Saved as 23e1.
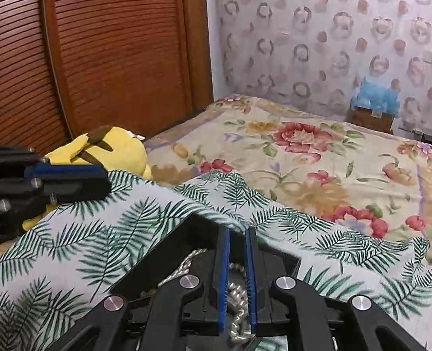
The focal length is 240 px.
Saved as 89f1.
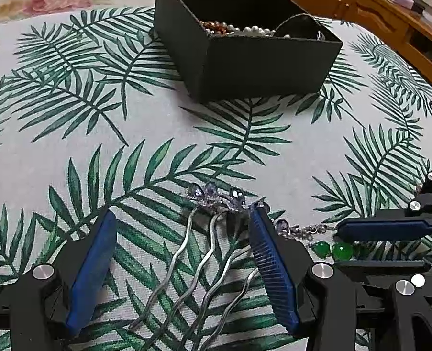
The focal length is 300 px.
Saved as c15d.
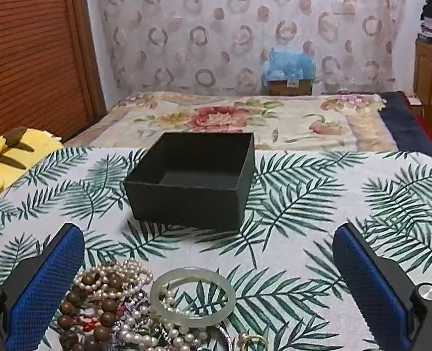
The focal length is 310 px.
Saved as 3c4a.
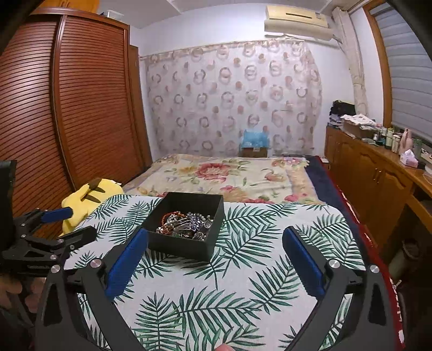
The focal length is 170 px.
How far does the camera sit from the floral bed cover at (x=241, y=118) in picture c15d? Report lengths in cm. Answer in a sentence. I'd say 131.9 centimetres.
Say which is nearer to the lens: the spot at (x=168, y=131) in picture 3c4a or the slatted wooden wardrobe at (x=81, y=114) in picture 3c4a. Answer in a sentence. That would be the slatted wooden wardrobe at (x=81, y=114) in picture 3c4a.
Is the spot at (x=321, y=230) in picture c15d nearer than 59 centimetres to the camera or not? yes
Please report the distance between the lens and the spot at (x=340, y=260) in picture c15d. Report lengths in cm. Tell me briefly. Roughly 10.9 centimetres from the viewpoint.
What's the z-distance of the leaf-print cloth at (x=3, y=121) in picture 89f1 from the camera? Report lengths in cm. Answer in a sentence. It's about 15.8 centimetres away.
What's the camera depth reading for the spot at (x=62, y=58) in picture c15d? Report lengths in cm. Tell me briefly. Around 118.4 centimetres.
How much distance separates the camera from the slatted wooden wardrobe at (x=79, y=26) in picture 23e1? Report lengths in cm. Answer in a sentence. I'd estimate 68.1 centimetres.
